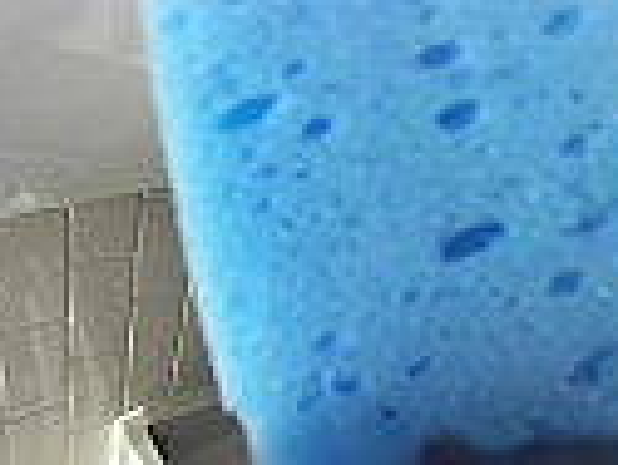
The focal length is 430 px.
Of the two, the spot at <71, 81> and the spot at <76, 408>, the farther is the spot at <76, 408>.
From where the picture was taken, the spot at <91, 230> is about 51.8 cm away.
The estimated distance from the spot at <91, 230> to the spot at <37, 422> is 33.2 cm.
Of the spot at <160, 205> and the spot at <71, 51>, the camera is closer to the spot at <71, 51>.
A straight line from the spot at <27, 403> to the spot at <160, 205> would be 34.3 cm long.
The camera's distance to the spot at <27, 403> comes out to 59.4 cm.
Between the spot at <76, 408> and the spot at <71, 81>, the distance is 59.6 cm.
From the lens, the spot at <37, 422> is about 62.4 cm away.
